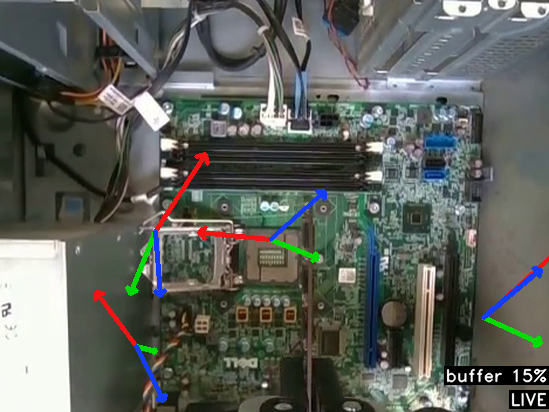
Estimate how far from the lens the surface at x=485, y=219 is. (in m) approximately 0.348 metres
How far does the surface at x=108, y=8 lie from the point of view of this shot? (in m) approximately 0.244 metres
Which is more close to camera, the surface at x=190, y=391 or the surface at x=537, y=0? the surface at x=537, y=0
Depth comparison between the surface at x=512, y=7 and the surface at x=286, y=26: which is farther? the surface at x=286, y=26
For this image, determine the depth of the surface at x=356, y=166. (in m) approximately 0.347 metres
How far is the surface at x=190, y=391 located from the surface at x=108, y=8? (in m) approximately 0.273 metres
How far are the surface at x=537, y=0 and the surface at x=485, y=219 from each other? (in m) approximately 0.149 metres
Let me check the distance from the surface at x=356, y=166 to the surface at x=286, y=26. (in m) approximately 0.119 metres
